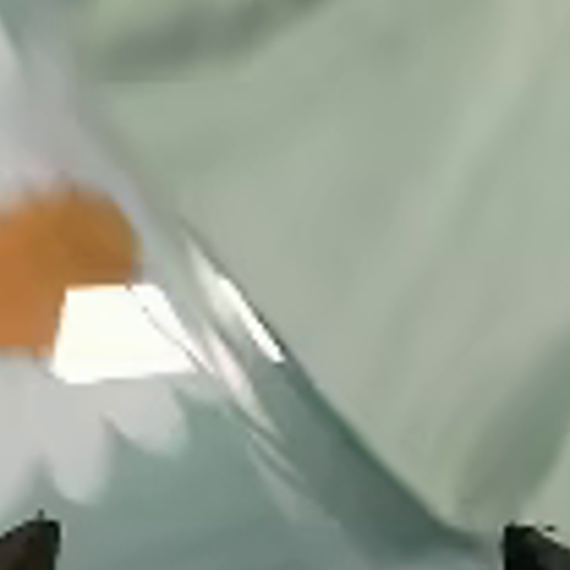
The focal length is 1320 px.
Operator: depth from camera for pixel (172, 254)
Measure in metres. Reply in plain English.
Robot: The image puts pixel (172, 254) at a depth of 0.266 m.
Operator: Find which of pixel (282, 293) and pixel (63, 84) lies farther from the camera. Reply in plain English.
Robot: Between pixel (63, 84) and pixel (282, 293), the one that lies farther from the camera is pixel (282, 293).
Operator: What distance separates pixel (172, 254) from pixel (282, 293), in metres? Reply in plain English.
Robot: The direct distance between pixel (172, 254) and pixel (282, 293) works out to 0.031 m.
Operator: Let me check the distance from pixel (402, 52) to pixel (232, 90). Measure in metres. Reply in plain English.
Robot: Straight-line distance, pixel (402, 52) to pixel (232, 90): 0.039 m.
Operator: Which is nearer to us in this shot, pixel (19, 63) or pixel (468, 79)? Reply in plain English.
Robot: Between pixel (468, 79) and pixel (19, 63), the nearer to the camera turns out to be pixel (19, 63).
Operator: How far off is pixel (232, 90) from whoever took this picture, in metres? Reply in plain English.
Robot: The distance from the camera to pixel (232, 90) is 0.256 m.
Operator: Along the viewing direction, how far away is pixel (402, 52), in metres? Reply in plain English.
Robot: The camera is separated from pixel (402, 52) by 0.273 m.
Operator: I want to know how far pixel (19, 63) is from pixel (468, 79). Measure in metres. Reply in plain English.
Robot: The 3D distance between pixel (19, 63) and pixel (468, 79) comes to 0.101 m.
